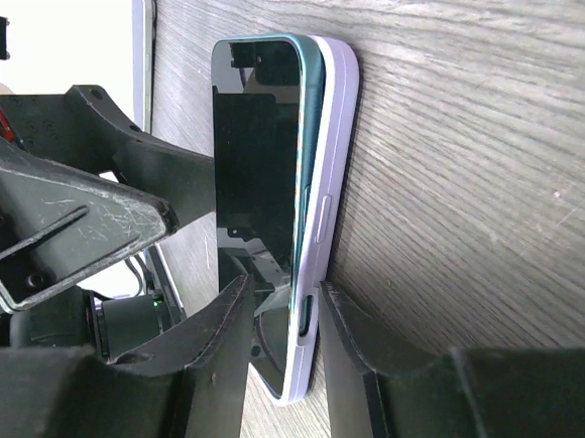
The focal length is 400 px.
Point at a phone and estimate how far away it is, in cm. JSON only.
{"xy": [265, 76], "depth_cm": 13.2}
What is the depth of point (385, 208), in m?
0.120
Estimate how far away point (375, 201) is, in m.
0.124
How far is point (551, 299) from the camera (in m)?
0.080
